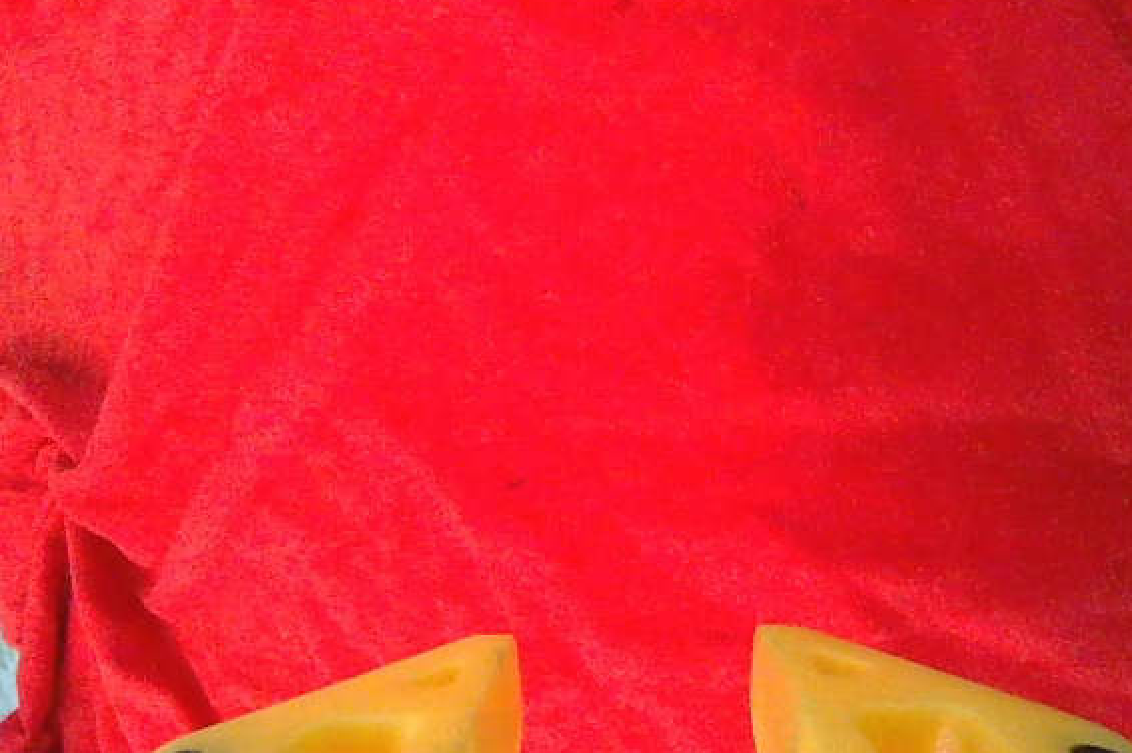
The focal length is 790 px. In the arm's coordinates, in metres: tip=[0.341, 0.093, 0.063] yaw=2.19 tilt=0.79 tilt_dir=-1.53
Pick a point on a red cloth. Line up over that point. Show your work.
Red cloth: at (628, 279)
Spot straight below the gripper: (812, 576)
Error right in the picture ≈ -0.034 m
Error up in the picture ≈ 0.050 m
Picture right, in the arm's axes = (cos(yaw), sin(yaw)) = (cos(2.19), sin(2.19)) = (-0.580, 0.814)
Picture up, in the arm's axes = (-sin(yaw), cos(yaw)) = (-0.814, -0.580)
Move = error right * picture right + error up * picture up = -0.034 * (-0.580, 0.814) + 0.050 * (-0.814, -0.580) = (-0.021, -0.057) m
Target = tip + move = (0.341, 0.093) + (-0.021, -0.057) = (0.320, 0.036) m
Distance to move = sqrt((-0.021)^2 + (-0.057)^2) = 0.061 m
Lined up to begin with (within 0.02 m)? 0.061 >= 0.02, so no
